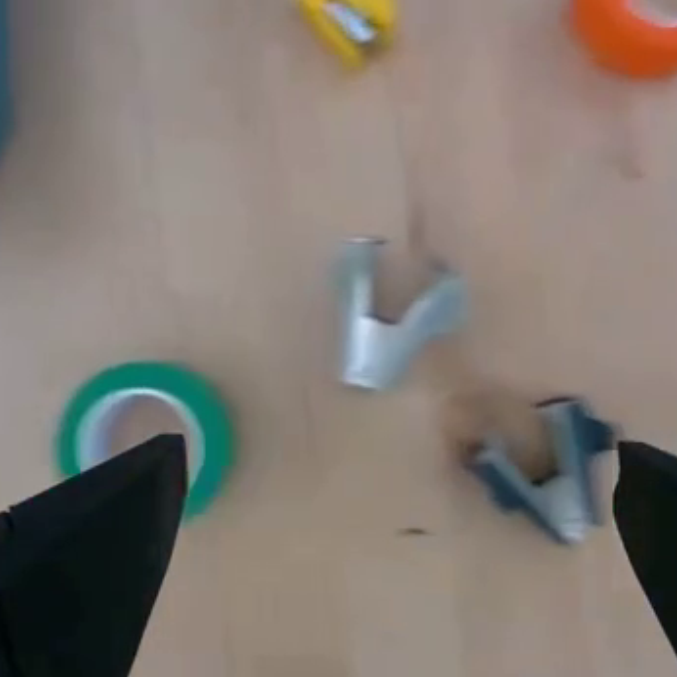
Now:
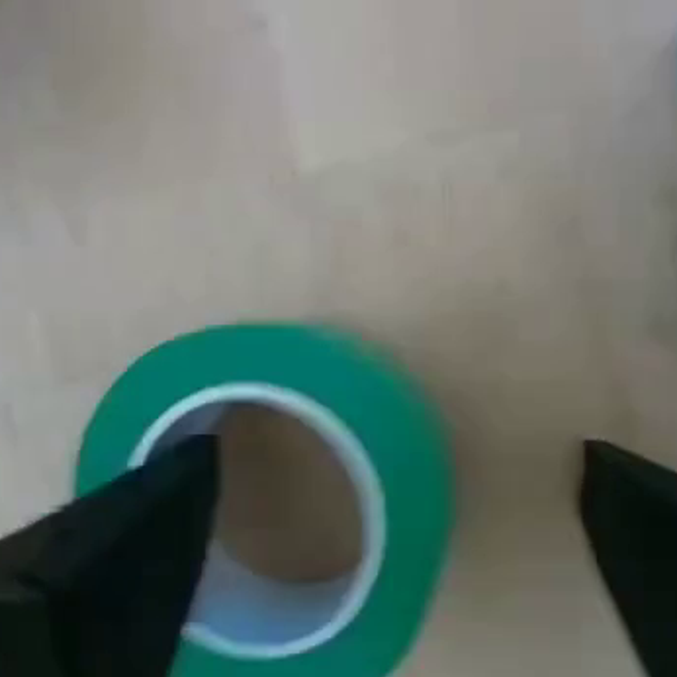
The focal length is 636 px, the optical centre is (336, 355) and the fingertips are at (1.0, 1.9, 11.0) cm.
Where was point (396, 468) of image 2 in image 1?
[210, 429]
